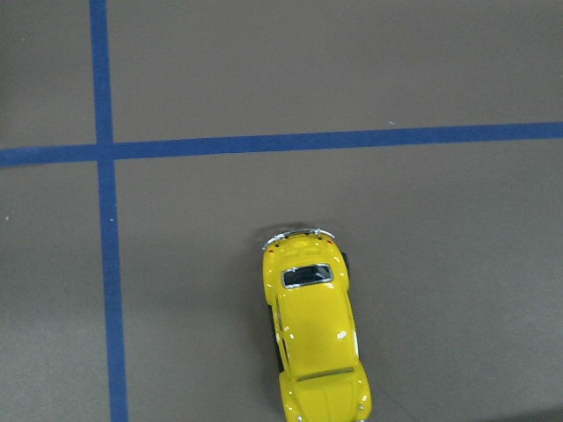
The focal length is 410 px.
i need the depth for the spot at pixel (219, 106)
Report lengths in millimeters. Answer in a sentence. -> In camera coordinates, the spot at pixel (219, 106) has a depth of 246 mm.
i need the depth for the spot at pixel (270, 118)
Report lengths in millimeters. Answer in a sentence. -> In camera coordinates, the spot at pixel (270, 118) has a depth of 246 mm.
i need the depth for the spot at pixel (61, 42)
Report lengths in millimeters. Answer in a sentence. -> In camera coordinates, the spot at pixel (61, 42) has a depth of 247 mm.
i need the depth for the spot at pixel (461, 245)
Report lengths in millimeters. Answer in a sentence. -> In camera coordinates, the spot at pixel (461, 245) has a depth of 241 mm.
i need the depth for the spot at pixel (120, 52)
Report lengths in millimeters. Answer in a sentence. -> In camera coordinates, the spot at pixel (120, 52) has a depth of 247 mm.
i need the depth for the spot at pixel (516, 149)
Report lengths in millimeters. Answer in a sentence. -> In camera coordinates, the spot at pixel (516, 149) has a depth of 244 mm.
